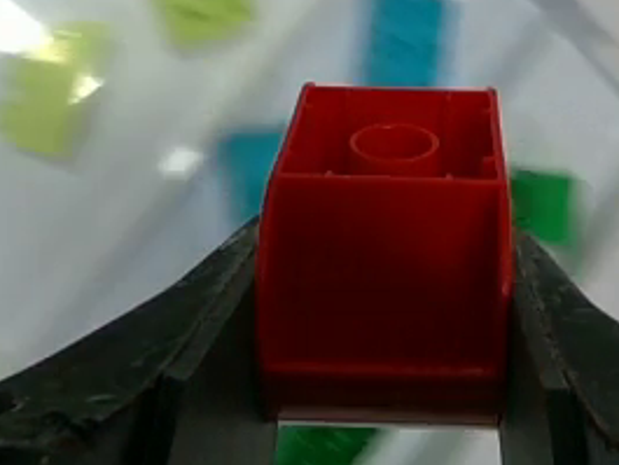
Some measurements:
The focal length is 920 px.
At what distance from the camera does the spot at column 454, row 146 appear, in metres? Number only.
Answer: 0.14
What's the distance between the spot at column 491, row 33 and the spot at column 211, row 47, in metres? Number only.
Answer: 0.12
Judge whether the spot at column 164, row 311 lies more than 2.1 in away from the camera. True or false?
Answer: true
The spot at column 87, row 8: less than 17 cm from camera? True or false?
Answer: false
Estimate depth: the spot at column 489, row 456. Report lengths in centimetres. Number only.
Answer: 41
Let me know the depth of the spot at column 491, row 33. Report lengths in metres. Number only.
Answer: 0.38
